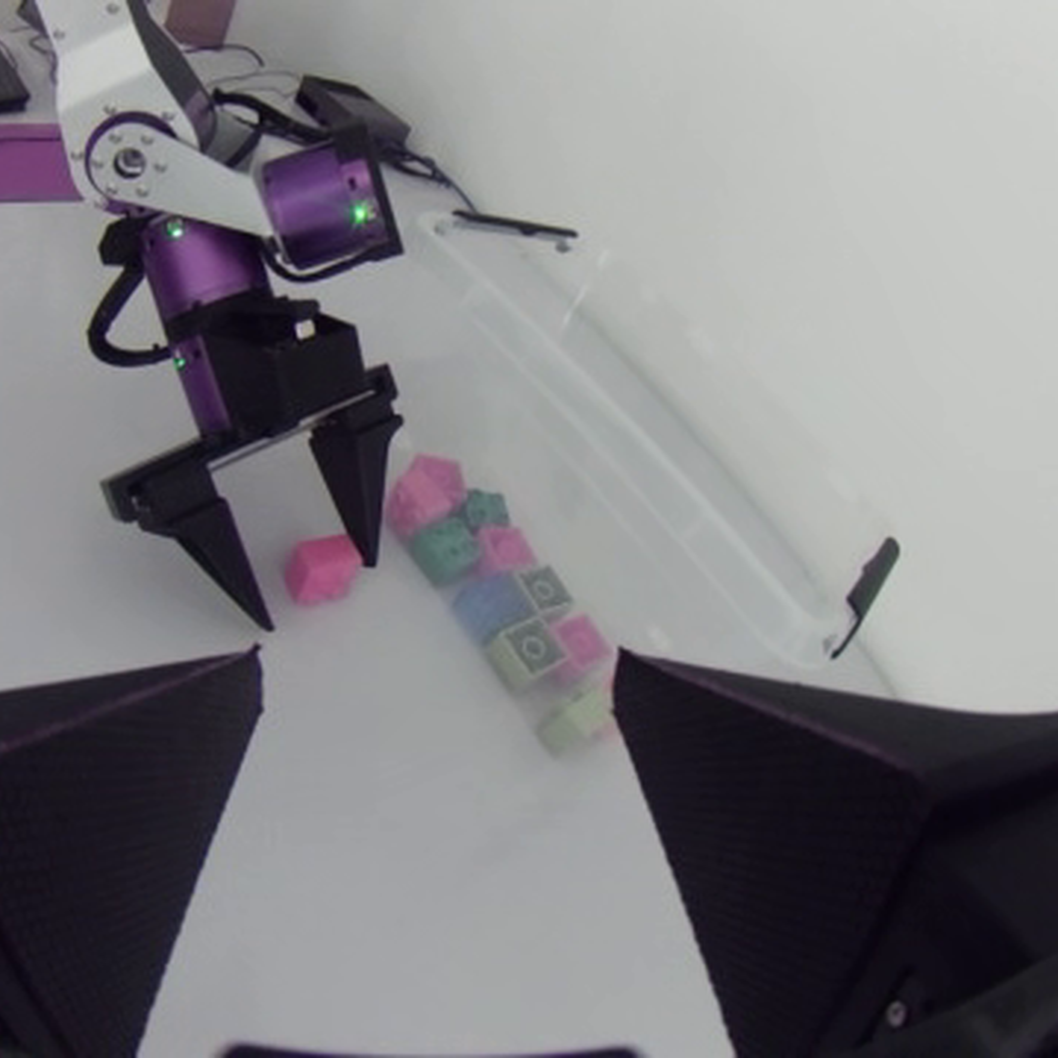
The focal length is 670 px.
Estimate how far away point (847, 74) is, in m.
0.486
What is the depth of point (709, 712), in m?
0.076
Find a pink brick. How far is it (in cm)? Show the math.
Position in the image: (327, 562)
Endpoints: (285, 577), (360, 562)
Size in the image = √((360 − 285)² + (577 − 562)²) = 76 px
Real size ≈ 4.0 cm
Distance = focal length × real size / size in the image = 670 × 4.0 / 76 = 35.3 cm
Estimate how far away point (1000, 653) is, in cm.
44.8
